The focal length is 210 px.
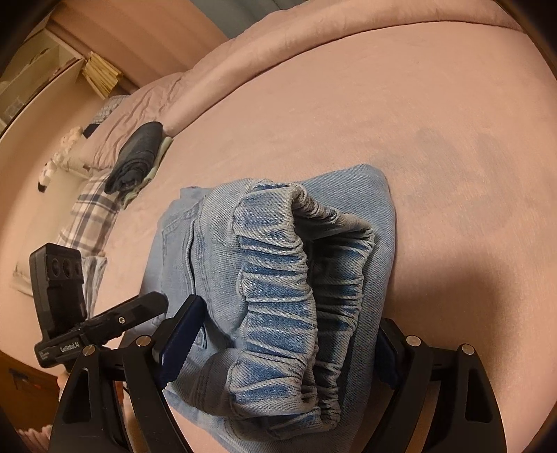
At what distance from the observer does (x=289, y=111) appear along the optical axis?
9.24 inches

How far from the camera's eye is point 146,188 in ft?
1.694

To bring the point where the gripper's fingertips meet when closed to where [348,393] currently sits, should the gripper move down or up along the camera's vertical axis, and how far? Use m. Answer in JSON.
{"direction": "down", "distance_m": 0.038}

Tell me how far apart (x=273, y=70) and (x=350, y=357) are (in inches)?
19.12

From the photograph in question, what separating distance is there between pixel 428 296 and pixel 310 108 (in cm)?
21.8

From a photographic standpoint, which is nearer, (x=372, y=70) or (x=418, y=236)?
(x=418, y=236)

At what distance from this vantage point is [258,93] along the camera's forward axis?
0.329 metres

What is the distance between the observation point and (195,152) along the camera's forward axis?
375 millimetres

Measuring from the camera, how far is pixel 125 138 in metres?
0.721

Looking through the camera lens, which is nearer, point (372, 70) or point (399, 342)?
point (399, 342)

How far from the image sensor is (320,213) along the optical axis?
0.084 m

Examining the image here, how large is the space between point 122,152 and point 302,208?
73.0cm

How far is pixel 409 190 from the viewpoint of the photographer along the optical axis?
10.9cm

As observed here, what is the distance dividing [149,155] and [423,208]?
658 mm

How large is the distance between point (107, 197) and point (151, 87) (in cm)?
70.6

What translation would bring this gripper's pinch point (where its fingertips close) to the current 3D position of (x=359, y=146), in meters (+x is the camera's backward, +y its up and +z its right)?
(-0.016, 0.103, 0.062)

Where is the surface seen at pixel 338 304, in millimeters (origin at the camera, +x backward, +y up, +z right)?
(-90, -32, 28)

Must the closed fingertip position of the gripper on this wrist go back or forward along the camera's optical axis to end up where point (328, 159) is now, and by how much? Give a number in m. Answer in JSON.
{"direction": "forward", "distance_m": 0.031}

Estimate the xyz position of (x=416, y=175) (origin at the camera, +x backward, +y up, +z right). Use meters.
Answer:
(-0.110, 0.037, 0.088)

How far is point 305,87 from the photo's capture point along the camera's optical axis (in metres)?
0.242

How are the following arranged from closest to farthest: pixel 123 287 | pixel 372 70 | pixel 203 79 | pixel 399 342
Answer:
pixel 399 342 → pixel 372 70 → pixel 123 287 → pixel 203 79

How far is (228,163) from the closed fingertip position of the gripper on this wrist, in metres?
0.196

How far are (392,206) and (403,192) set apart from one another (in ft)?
0.045

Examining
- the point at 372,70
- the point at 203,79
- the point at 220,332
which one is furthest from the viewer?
the point at 203,79

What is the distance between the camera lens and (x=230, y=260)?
8.5cm

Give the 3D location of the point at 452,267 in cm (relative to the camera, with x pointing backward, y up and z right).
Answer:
(-7.9, -1.7, 8.8)

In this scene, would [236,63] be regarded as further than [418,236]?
Yes
